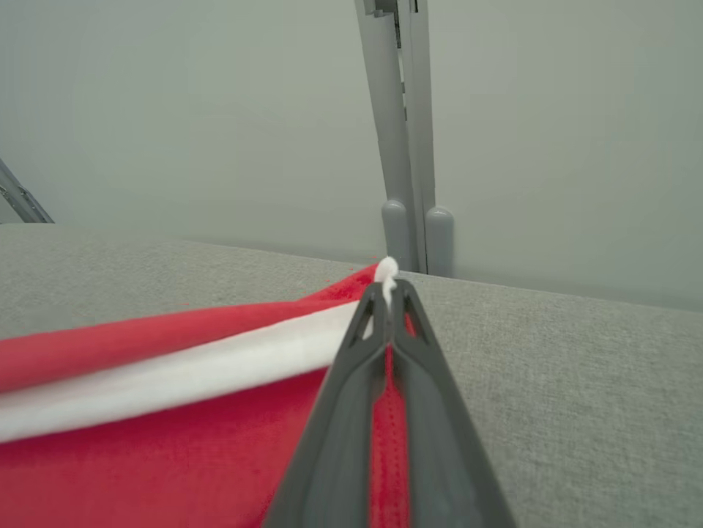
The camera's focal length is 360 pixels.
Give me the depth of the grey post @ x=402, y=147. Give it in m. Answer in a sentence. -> Seen from the camera, the grey post @ x=402, y=147 lies at a depth of 0.448 m.
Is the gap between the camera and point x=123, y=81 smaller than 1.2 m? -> yes
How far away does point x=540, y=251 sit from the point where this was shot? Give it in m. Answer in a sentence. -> Point x=540, y=251 appears at a camera distance of 0.461 m.
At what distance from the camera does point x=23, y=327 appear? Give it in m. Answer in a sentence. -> The depth of point x=23, y=327 is 0.250 m.
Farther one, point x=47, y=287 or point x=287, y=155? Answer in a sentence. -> Ranking point x=47, y=287 and point x=287, y=155 by depth, the farther comes out as point x=287, y=155.
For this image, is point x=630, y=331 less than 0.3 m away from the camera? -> yes
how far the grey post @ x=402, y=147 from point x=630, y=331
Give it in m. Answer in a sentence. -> Going straight from the grey post @ x=402, y=147 to point x=630, y=331 covers 0.335 m.
